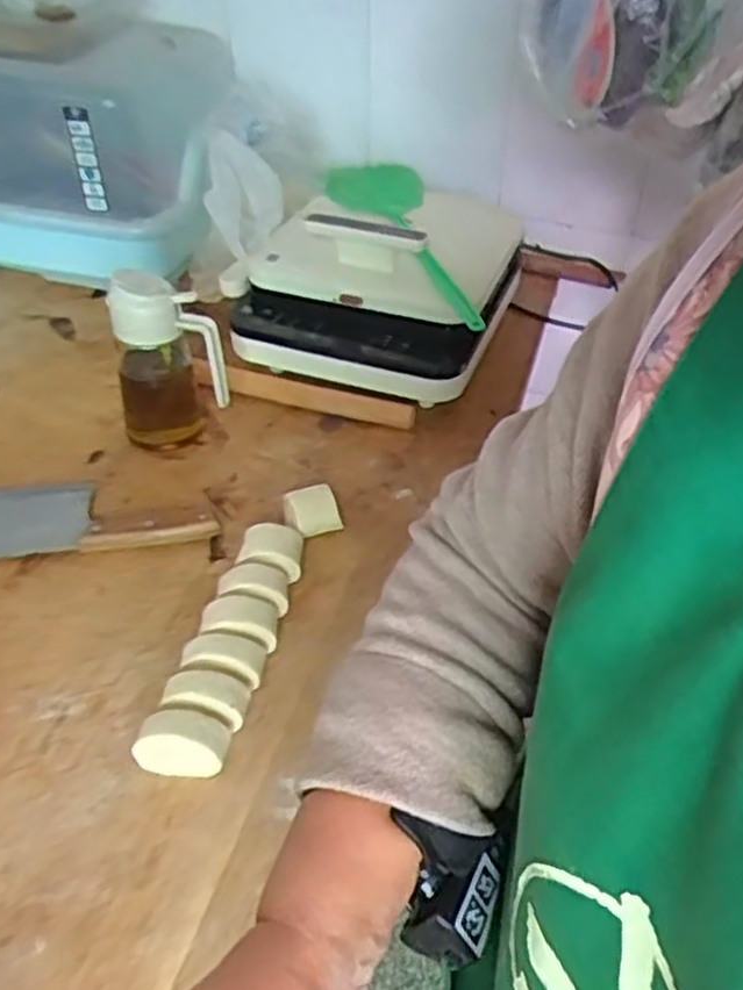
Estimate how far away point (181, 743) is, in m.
0.58
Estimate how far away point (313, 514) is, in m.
0.78
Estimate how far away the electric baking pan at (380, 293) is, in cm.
101.3
